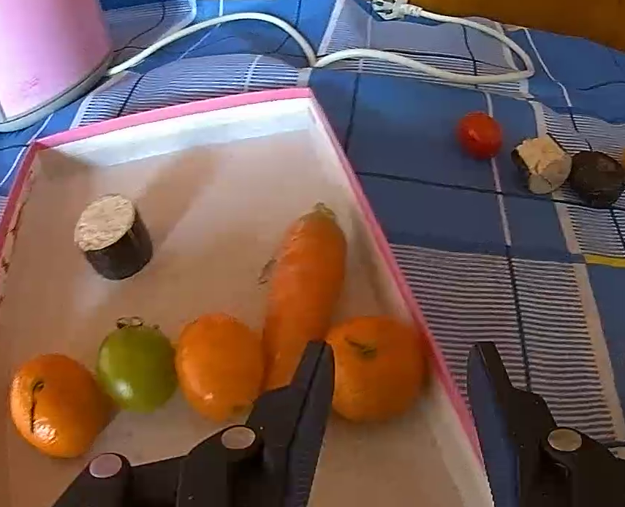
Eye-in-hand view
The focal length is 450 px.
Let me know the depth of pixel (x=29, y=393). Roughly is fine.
13 centimeters
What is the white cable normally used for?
It is normally used to carry electrical power to a device.
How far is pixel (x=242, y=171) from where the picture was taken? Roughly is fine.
25 centimeters
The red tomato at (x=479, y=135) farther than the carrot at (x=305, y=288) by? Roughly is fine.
8 centimeters
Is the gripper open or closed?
The gripper is open, with its fingers apart.
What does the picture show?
A black gripper is over a pink-edged tray holding orange fruits, a green fruit, a carrot and a dark chunk with a pale top, on a blue checked cloth with a few more items beside it.
